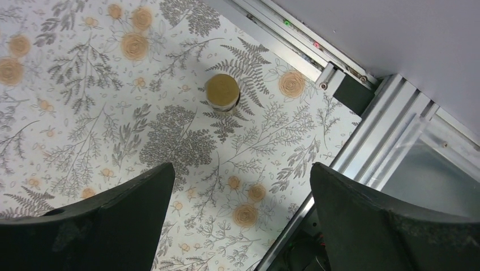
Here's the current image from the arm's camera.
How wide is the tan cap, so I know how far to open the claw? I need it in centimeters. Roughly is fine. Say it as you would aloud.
three centimetres
